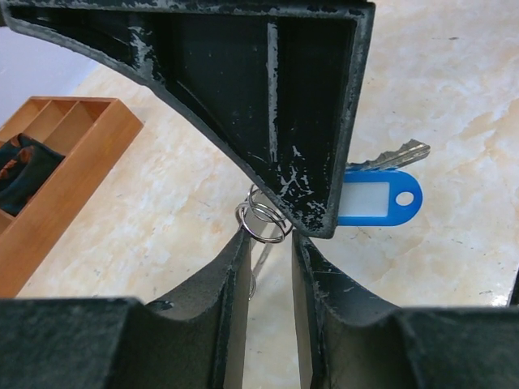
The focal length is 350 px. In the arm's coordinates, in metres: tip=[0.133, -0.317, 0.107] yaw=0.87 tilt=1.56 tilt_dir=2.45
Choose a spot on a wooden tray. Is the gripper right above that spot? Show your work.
Wooden tray: at (96, 134)
Spot straight below the gripper: (334, 315)
Error right in the image: about -0.240 m
Error up in the image: about 0.230 m
Image right, in the arm's axes = (cos(yaw), sin(yaw)) = (cos(0.87), sin(0.87)) = (0.645, 0.764)
Image up, in the arm's axes = (-sin(yaw), cos(yaw)) = (-0.764, 0.645)
Move = error right * image right + error up * image up = -0.240 * (0.645, 0.764) + 0.230 * (-0.764, 0.645) = (-0.331, -0.035) m
Target = tip + move = (0.133, -0.317) + (-0.331, -0.035) = (-0.198, -0.352) m
Length of the move = sqrt((-0.331)^2 + (-0.035)^2) = 0.333 m
Lined up (within 0.02 m)? 0.333 >= 0.02, so no
